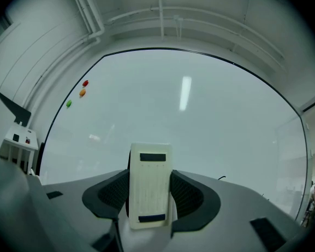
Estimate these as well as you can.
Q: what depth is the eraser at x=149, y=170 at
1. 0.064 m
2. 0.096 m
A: 2. 0.096 m
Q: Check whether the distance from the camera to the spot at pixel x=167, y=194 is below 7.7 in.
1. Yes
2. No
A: 1. Yes
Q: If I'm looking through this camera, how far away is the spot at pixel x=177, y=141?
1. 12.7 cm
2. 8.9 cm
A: 1. 12.7 cm
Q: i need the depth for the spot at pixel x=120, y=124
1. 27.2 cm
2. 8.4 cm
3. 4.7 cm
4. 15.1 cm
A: 4. 15.1 cm
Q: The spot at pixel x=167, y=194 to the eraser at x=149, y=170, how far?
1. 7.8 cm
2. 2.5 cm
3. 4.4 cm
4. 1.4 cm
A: 3. 4.4 cm
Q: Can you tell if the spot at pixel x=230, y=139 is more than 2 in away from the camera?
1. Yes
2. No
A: 1. Yes
